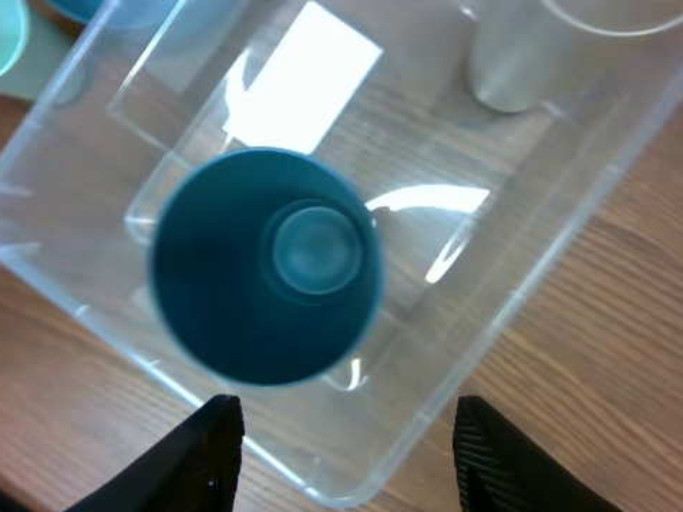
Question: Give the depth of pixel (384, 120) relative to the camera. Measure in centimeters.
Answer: 36.9

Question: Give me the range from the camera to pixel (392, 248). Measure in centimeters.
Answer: 37.4

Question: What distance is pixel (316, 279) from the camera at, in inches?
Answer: 12.4

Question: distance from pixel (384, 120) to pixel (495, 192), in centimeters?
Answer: 10.6

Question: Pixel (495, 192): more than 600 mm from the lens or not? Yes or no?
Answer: No.

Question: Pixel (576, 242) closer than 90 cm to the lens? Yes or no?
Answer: Yes.

